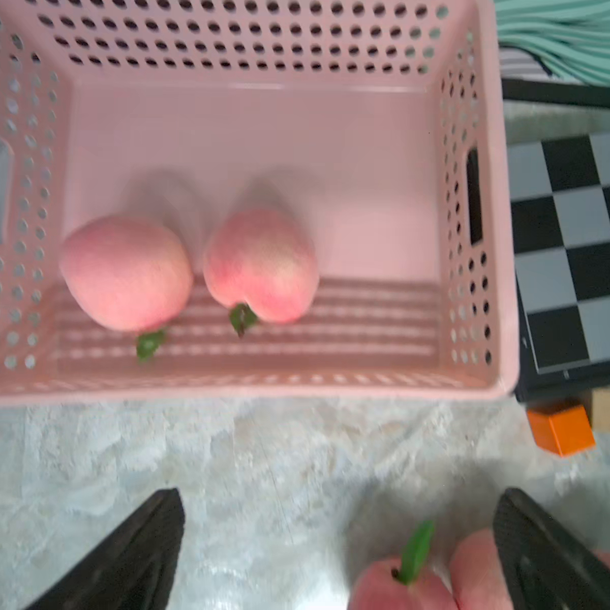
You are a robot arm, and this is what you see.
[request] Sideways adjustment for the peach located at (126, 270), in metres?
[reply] 0.128 metres to the left to line up with the peach located at (126, 270).
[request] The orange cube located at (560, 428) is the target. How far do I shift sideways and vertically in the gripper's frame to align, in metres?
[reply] To line the gripper up with the orange cube located at (560, 428) in its own frame, it should move 0.169 metres to the right and 0.101 metres down.
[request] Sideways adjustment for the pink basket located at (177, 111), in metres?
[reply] 0.134 metres to the left to line up with the pink basket located at (177, 111).
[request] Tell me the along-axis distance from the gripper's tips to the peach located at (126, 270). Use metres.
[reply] 0.137 metres forward.
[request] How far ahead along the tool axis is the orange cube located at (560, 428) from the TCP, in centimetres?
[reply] Close to 12.8 centimetres.
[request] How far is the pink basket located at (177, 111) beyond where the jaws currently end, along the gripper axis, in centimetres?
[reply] 27.0 centimetres along the approach axis.
